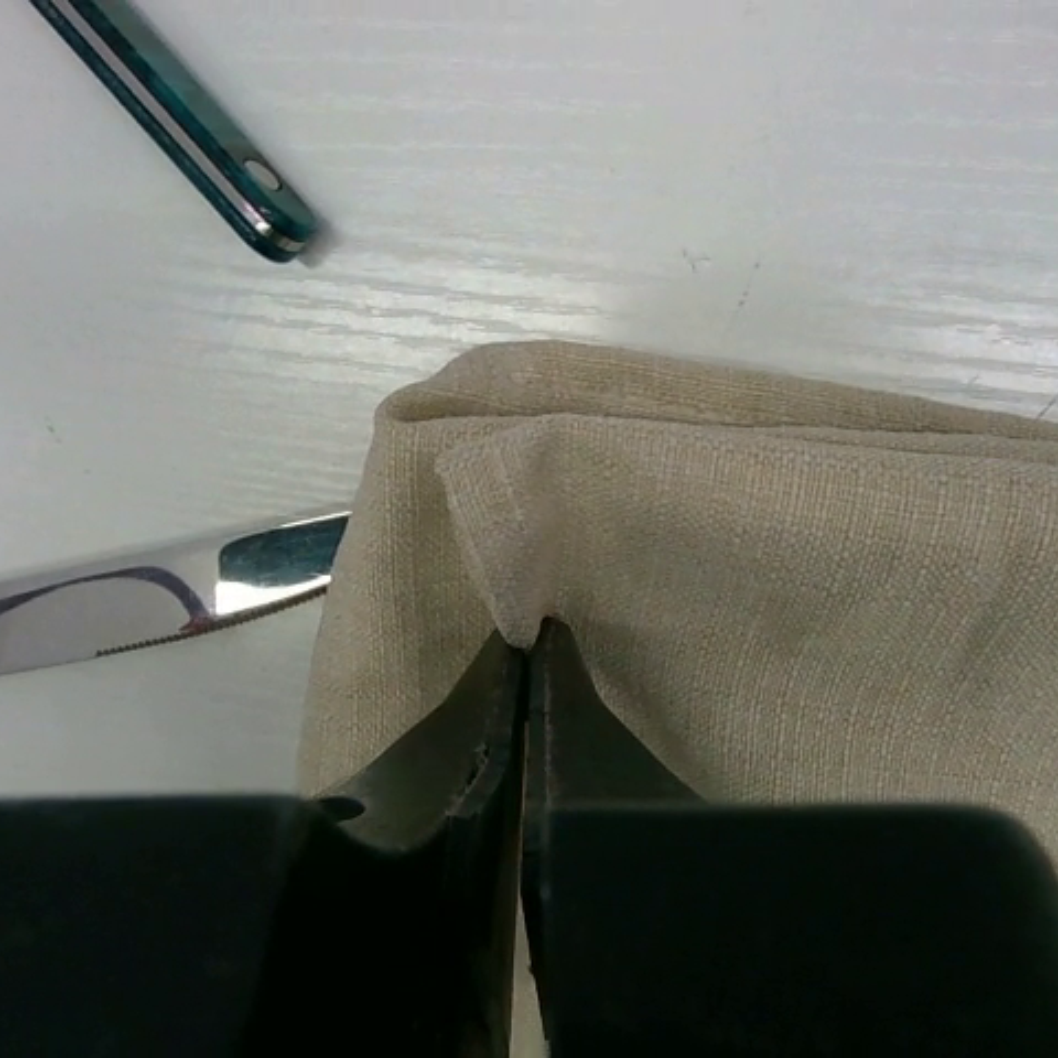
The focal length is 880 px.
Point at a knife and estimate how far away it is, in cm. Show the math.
Pixel: (155, 596)
Edge pixels: (94, 563), (114, 654)
Size in the image = sqrt((114 - 94)^2 + (654 - 563)^2) = 93 px
Real size: about 1.8 cm
Depth = focal length * real size / size in the image = 880 * 1.8 / 93 = 17.0 cm
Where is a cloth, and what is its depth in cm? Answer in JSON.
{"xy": [836, 594], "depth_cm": 13.6}
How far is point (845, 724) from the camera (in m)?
0.14
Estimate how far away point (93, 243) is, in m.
0.15
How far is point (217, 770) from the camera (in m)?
0.17
